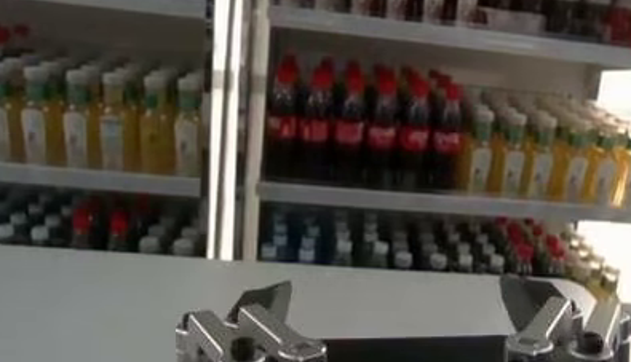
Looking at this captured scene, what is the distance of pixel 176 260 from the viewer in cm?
60.2

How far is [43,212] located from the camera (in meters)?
1.301

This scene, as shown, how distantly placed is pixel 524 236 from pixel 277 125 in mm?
654

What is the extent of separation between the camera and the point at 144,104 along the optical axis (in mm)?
1128

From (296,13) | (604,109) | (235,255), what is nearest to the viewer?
(296,13)

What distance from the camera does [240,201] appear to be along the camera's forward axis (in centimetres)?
112.0

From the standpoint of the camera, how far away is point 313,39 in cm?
138.8

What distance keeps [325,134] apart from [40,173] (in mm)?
565

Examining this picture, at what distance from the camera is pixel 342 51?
4.599ft

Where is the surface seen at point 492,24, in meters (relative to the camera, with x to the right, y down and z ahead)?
(0.377, -0.333, 1.084)

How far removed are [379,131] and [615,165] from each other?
53.9cm

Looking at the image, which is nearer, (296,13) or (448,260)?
(296,13)

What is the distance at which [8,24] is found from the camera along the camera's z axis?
138.1cm

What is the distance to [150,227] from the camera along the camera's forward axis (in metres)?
1.259

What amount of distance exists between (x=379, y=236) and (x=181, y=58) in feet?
2.221

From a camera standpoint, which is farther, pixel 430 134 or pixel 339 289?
pixel 430 134

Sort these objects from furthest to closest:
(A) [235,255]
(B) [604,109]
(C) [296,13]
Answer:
(B) [604,109] > (A) [235,255] > (C) [296,13]

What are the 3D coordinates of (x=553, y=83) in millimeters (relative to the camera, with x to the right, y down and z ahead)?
(673, -276, 1423)

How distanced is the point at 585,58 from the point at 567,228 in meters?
0.510

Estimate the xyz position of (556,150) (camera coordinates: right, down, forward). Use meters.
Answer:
(0.535, -0.067, 1.116)

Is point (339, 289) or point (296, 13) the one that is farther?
point (296, 13)

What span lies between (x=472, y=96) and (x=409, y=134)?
0.902ft

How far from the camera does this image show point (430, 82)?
1227 mm
